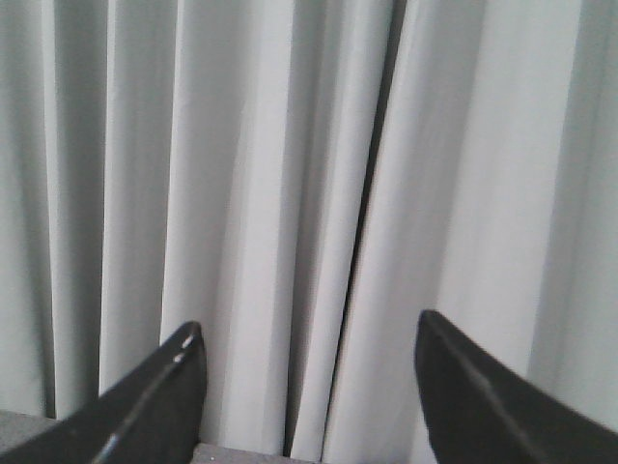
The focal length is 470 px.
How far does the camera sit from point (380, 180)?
57.8 cm

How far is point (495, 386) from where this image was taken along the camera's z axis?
7.9cm

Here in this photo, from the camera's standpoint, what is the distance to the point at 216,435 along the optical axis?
0.70m

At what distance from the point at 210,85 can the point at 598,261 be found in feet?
1.78

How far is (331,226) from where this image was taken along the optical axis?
1.941ft

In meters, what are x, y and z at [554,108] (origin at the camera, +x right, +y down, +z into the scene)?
(0.288, -0.130, 0.556)

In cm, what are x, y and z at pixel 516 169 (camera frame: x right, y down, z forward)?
(25.6, -6.2, 58.4)

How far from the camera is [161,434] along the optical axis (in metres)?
0.08

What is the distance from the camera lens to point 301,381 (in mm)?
645

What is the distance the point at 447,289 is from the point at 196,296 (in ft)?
1.12

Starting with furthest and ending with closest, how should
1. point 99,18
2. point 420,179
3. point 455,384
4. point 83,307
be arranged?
1. point 83,307
2. point 99,18
3. point 420,179
4. point 455,384

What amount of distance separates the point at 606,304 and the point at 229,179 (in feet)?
1.70

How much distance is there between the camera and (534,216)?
57.5cm

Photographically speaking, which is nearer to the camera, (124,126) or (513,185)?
(513,185)

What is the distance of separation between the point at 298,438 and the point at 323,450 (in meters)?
0.04

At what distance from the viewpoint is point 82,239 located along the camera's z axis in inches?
26.73

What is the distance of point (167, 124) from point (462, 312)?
468mm

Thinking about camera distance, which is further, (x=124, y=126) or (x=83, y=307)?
(x=83, y=307)

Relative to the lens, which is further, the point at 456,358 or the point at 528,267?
the point at 528,267

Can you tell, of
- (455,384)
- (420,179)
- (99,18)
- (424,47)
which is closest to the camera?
(455,384)

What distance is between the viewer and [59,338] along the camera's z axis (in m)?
0.67

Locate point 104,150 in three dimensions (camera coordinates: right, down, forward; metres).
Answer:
(-0.285, -0.100, 0.677)

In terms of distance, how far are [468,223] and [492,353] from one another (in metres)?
0.17
